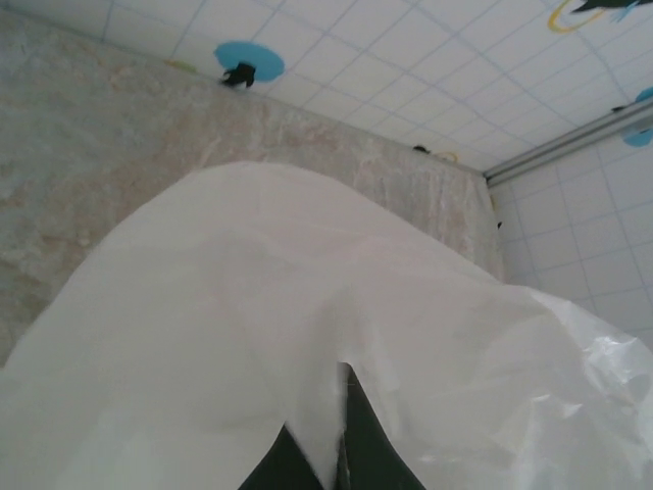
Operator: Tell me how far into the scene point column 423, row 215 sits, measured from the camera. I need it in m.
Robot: roughly 0.673 metres
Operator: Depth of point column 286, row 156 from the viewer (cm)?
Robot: roughly 51.7 centimetres
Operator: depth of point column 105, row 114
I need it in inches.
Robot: roughly 15.1 inches
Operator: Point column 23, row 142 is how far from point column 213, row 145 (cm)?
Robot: roughly 17.6 centimetres
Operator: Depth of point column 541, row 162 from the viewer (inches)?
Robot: roughly 32.1 inches
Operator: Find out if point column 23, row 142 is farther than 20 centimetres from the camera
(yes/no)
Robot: yes
